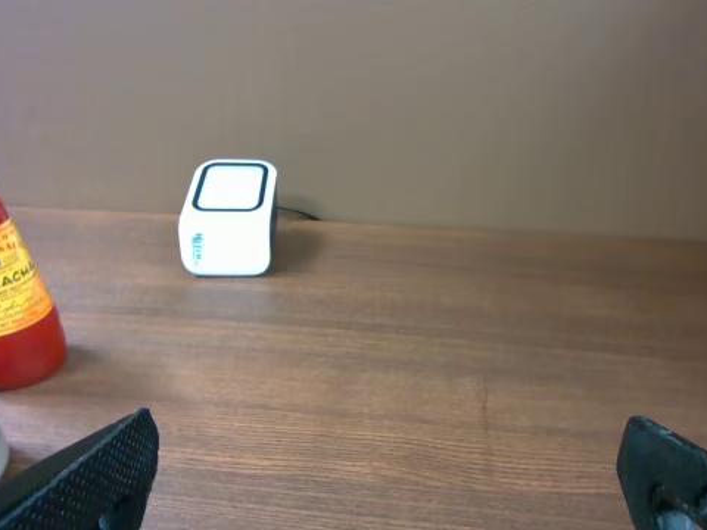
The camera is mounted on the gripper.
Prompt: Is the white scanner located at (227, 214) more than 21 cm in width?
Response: Nope.

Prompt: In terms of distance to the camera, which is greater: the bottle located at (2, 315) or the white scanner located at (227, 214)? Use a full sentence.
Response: Out of the bottle located at (2, 315) and the white scanner located at (227, 214), the one further from the camera is the white scanner.

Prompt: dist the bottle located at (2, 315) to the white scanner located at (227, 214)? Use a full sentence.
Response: A straight line from the bottle located at (2, 315) to the white scanner located at (227, 214) would be 0.209 m long.

